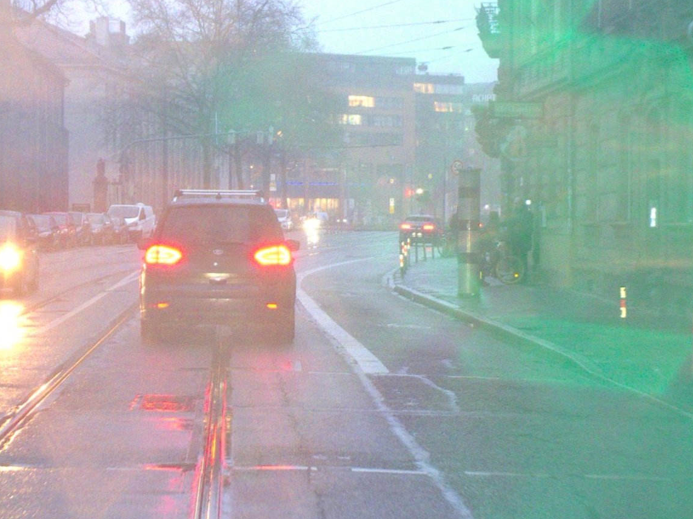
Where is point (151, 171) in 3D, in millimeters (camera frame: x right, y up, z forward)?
(-2235, 1001, 23741)

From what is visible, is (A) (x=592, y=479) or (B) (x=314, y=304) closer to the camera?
(A) (x=592, y=479)

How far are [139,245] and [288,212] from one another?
1752 millimetres

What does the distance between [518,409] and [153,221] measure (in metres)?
7.80

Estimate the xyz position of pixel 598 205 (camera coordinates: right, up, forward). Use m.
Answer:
(4.85, 1.03, 40.09)

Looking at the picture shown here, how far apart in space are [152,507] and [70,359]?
10400 millimetres

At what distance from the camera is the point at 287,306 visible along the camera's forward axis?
23631 millimetres

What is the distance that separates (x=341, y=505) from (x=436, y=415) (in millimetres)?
5469

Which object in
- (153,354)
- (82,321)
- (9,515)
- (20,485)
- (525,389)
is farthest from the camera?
(82,321)

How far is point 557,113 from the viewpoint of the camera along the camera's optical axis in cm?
4405

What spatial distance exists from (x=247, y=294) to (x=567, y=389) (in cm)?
528

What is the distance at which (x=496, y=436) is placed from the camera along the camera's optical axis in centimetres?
1504

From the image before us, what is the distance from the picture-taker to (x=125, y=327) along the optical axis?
77.4 ft

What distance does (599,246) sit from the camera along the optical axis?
1571 inches

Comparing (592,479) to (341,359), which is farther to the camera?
(341,359)

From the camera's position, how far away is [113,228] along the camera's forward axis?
23781mm

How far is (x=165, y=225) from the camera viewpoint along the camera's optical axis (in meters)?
23.7

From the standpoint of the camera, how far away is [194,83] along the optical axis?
2361cm

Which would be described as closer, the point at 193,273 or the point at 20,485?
the point at 20,485

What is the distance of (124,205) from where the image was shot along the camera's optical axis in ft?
77.8

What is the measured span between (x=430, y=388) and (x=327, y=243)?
5.29m

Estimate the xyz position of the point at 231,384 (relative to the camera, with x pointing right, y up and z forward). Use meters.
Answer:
(-1.31, -1.43, 23.76)

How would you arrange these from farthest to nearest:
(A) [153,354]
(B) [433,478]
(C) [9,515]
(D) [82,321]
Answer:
(D) [82,321] → (A) [153,354] → (B) [433,478] → (C) [9,515]
